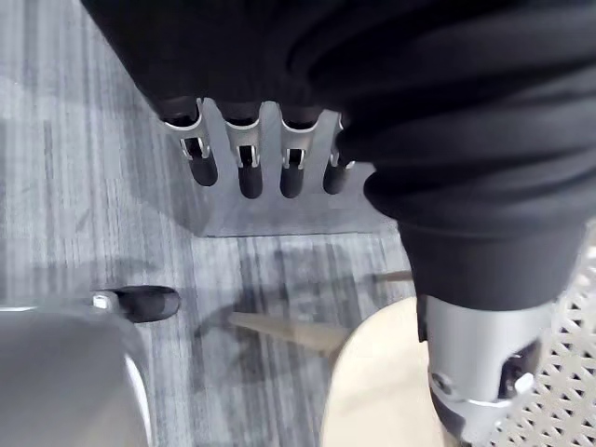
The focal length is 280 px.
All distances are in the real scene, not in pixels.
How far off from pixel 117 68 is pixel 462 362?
790 mm

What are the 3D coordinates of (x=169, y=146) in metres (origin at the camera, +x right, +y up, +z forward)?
(-0.295, 0.187, 0.610)

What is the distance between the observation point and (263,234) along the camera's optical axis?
25.79 inches

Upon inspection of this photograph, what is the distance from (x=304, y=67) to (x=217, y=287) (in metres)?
0.588

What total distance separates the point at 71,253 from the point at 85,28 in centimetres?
48.3

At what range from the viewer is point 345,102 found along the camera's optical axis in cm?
5.9

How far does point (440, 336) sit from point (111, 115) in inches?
28.35

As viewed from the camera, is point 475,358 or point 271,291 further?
point 271,291

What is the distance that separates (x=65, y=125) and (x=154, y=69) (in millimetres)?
660

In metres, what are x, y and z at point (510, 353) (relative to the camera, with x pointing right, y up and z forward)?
(0.046, -0.027, 0.063)

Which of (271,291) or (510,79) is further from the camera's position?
(271,291)

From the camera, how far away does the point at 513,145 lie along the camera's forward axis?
0.142 ft

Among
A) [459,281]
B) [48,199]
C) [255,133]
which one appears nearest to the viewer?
[459,281]

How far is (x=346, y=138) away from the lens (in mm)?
64

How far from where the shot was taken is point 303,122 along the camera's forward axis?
0.414ft

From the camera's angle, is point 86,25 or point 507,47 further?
point 86,25

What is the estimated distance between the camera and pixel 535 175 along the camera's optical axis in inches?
1.79

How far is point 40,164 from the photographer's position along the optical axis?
1.706ft

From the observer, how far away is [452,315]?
65mm

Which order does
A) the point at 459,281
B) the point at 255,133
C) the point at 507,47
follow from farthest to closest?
the point at 255,133
the point at 459,281
the point at 507,47

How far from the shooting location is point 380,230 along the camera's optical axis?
2.558ft

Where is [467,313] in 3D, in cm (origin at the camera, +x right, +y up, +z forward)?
(3.6, -1.8, 6.3)

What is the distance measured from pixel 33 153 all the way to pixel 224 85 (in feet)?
2.182
